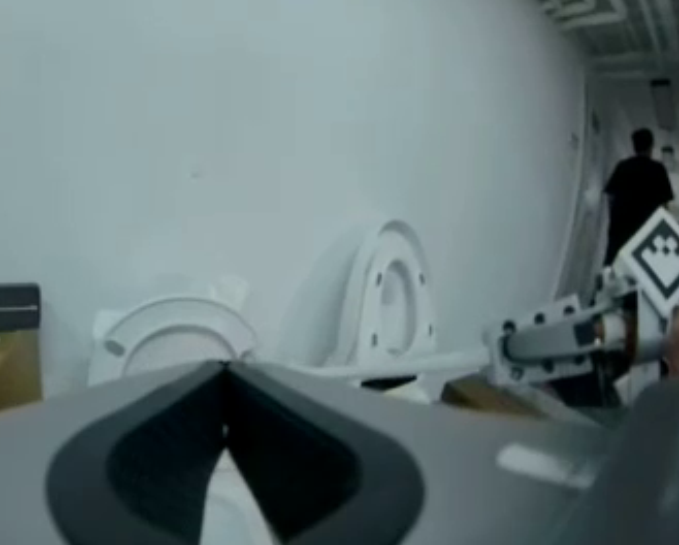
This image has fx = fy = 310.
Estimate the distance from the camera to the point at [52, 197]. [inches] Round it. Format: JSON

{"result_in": 20}

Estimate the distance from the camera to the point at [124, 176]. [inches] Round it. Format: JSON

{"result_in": 24}

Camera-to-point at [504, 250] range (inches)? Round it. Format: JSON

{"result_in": 71}

